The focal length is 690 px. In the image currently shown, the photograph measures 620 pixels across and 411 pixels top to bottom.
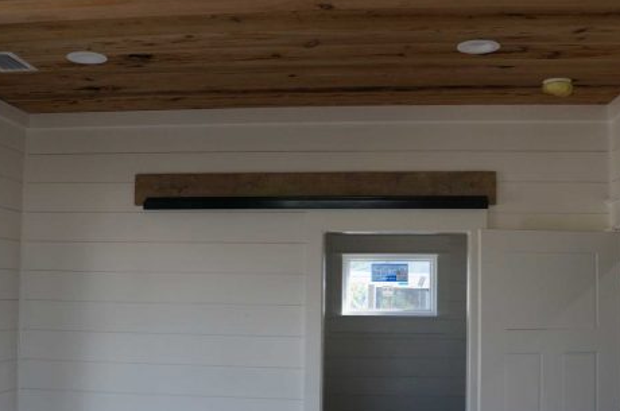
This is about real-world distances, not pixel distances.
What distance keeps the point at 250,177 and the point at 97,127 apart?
3.32 feet

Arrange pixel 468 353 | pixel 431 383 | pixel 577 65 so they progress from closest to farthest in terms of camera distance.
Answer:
pixel 577 65 < pixel 468 353 < pixel 431 383

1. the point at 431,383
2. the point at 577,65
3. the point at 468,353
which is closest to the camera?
the point at 577,65

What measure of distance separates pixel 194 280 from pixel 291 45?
165cm

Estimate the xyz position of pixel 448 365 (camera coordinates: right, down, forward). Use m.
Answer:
(1.26, 1.46, 6.27)

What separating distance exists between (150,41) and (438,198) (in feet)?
5.94

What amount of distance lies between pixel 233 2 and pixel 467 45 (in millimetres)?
1063

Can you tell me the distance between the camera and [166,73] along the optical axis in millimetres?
3486

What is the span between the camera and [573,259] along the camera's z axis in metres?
3.71

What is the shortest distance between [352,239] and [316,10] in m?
3.83

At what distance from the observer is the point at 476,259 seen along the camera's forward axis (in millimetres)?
3838

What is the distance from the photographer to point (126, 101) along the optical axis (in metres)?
4.01

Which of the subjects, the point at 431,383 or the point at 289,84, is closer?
the point at 289,84

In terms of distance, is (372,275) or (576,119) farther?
(372,275)

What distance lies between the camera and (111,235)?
4.18m

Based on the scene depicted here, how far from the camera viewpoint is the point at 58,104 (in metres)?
4.07

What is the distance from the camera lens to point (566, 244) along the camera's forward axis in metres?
3.71

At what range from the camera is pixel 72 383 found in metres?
4.10

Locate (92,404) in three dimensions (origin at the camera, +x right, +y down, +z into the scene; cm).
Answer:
(-131, 120, 408)

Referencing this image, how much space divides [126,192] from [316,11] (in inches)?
78.3

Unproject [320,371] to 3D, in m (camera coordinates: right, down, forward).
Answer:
(0.06, 0.95, 3.93)

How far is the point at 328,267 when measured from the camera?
637 cm

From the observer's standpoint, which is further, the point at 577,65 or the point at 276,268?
the point at 276,268
